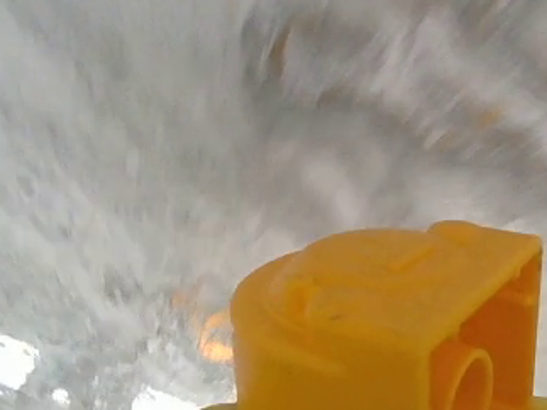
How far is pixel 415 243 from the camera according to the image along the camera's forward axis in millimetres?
85

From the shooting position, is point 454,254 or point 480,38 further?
point 480,38

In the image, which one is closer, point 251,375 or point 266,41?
point 251,375

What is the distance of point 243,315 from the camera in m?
0.07

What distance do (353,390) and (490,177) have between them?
0.285ft

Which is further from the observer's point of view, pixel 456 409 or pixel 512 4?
pixel 512 4

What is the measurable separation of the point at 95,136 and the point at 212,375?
0.183 feet

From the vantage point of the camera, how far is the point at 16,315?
144 millimetres

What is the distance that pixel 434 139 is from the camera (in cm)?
13.8

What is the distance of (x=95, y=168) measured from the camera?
13.9 centimetres

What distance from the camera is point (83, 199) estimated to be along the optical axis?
14.0 cm

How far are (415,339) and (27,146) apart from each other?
0.327 feet

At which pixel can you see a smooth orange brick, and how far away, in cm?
(359, 363), 6.5 cm

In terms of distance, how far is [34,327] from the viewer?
0.476 feet

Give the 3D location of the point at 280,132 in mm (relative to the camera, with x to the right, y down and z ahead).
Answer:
(2, -15, 137)

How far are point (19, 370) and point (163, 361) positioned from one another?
2.9 cm

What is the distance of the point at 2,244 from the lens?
14.1 cm

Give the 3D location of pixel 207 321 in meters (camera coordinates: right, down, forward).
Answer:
(-0.014, 0.025, 0.145)
